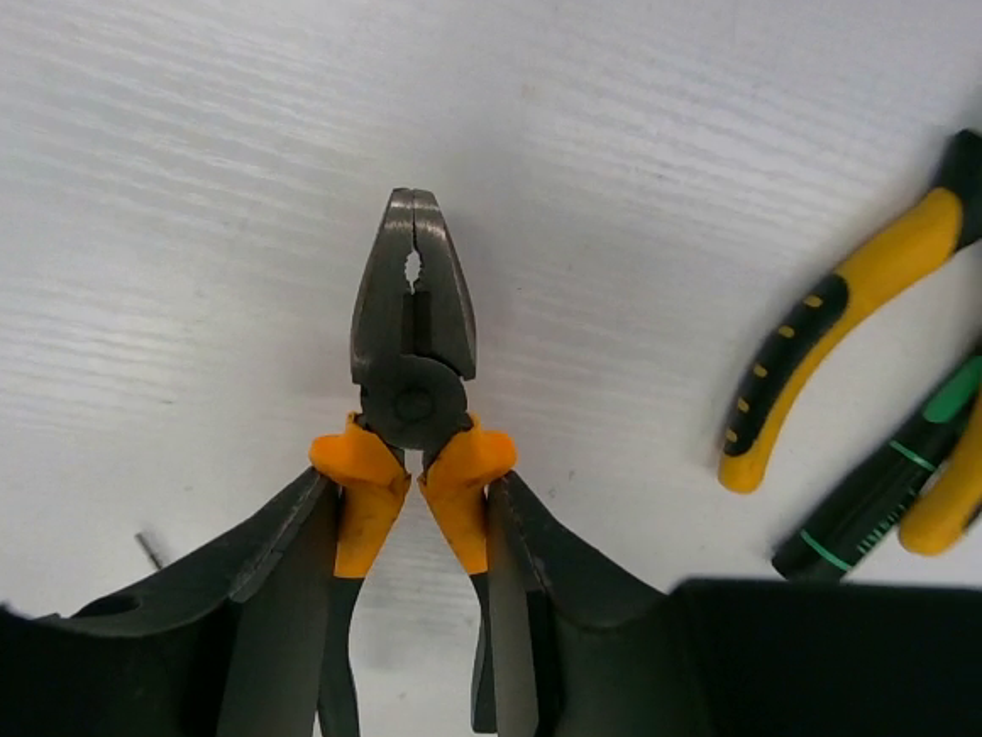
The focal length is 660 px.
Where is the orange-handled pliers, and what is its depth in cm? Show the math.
Pixel: (412, 332)
Edge pixels: (317, 469), (514, 462)
Span in pixels = √((514 − 317)² + (469 − 462)²) = 197 px
True span ≈ 4.0 cm
Depth = focal length × true span / span in pixels = 660 × 4.0 / 197 = 13.4 cm
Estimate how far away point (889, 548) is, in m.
0.202
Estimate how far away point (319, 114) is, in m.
0.139
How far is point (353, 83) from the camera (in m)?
0.137
